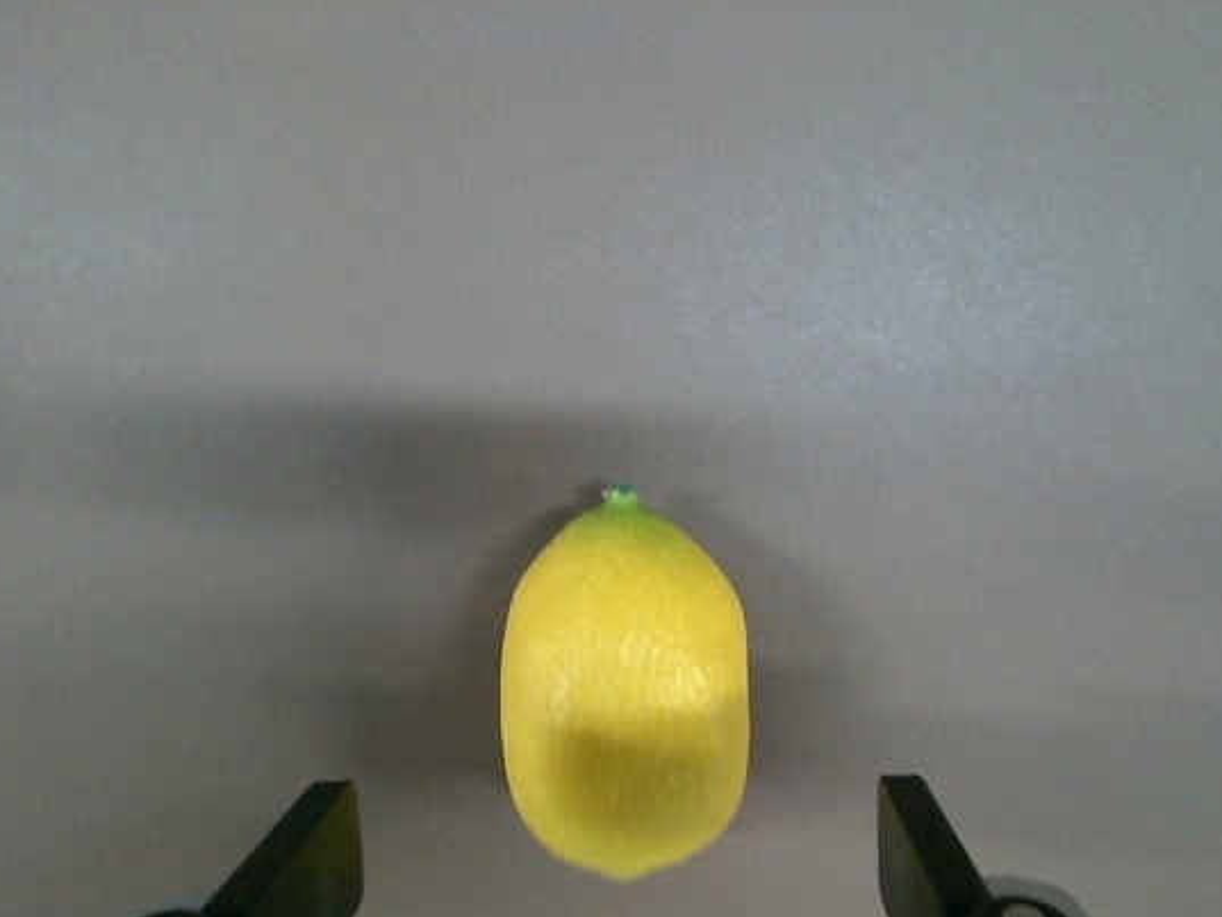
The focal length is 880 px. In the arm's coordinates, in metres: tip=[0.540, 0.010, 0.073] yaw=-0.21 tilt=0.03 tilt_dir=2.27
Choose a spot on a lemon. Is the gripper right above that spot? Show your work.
Lemon: at (624, 661)
Spot straight below the gripper: (628, 746)
Gap right in the image ≈ -0.001 m
Gap up in the image ≈ 0.018 m
Image right, in the arm's axes = (cos(yaw), sin(yaw)) = (cos(-0.21), sin(-0.21)) = (0.978, -0.208)
Image up, in the arm's axes = (-sin(yaw), cos(yaw)) = (0.208, 0.978)
Move = gap right × image right + gap up × image up = -0.001 × (0.978, -0.208) + 0.018 × (0.208, 0.978) = (0.003, 0.018) m
Target = tip + move = (0.540, 0.010) + (0.003, 0.018) = (0.543, 0.028) m
Distance to move = √(0.003² + 0.018²) = 0.018 m
Lined up (within 0.02 m)? 0.018 < 0.02, so yes
